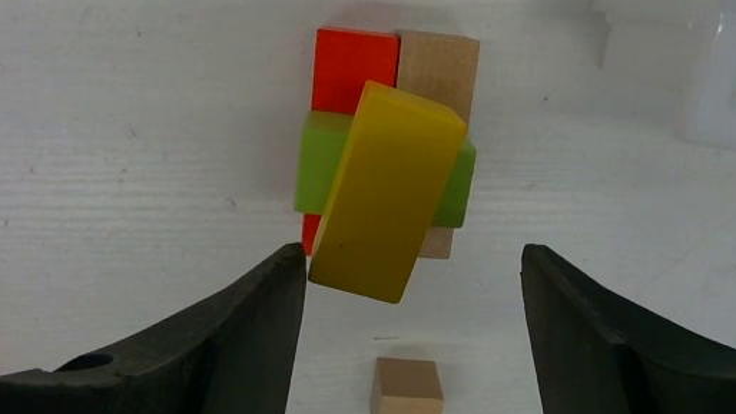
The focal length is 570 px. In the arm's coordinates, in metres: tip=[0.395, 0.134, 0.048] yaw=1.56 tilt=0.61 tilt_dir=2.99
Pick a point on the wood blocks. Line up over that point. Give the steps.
Wood blocks: pixel (385, 191)
Going straight down, the gripper lands at: (417, 245)
Gap right in the image ~ -0.008 m
Gap up in the image ~ 0.017 m
Image right, in the arm's axes = (cos(yaw), sin(yaw)) = (cos(1.56), sin(1.56)) = (0.011, 1.000)
Image up, in the arm's axes = (-sin(yaw), cos(yaw)) = (-1.000, 0.011)
Move = gap right * image right + gap up * image up = -0.008 * (0.011, 1.000) + 0.017 * (-1.000, 0.011) = (-0.017, -0.008) m
New position = tip + move = (0.395, 0.134) + (-0.017, -0.008) = (0.378, 0.126) m
Distance to move = sqrt((-0.017)**2 + (-0.008)**2) = 0.019 m
Already lined up (within 0.02 m)? 0.019 < 0.02, so yes
